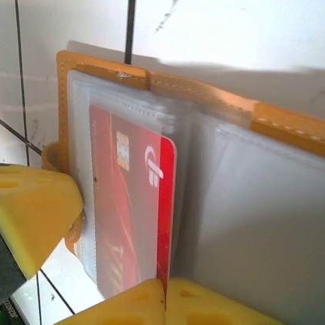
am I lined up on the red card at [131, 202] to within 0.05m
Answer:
Yes.
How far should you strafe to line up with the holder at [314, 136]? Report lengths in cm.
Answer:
For the holder at [314, 136]: 3.1cm right.
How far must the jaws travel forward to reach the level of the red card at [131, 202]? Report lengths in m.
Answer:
0.020m from the fingertips.
